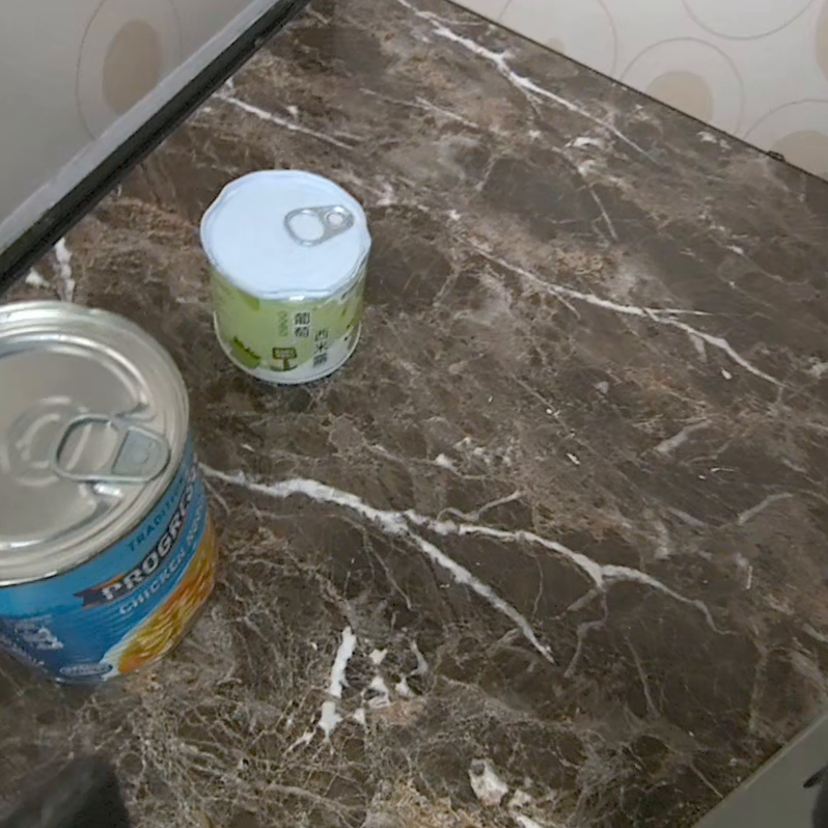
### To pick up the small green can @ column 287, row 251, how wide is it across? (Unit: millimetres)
67 millimetres.

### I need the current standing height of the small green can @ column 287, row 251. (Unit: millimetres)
61 millimetres.

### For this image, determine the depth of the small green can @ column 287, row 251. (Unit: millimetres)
314 millimetres.

